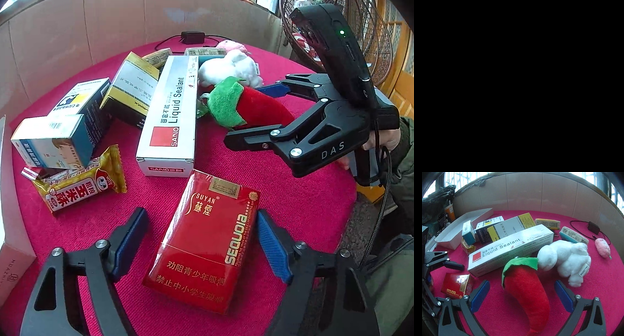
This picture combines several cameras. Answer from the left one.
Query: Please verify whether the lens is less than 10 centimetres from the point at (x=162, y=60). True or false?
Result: False
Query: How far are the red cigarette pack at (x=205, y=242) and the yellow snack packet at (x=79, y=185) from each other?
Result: ~10.0 centimetres
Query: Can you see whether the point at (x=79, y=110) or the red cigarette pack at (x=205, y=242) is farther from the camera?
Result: The point at (x=79, y=110)
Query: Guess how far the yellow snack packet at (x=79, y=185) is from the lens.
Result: ~10.1 centimetres
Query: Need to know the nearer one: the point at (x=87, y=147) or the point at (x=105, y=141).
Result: The point at (x=87, y=147)
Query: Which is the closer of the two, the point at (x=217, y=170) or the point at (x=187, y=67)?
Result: The point at (x=217, y=170)
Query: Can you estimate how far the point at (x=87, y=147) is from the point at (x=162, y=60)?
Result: ~20.8 centimetres
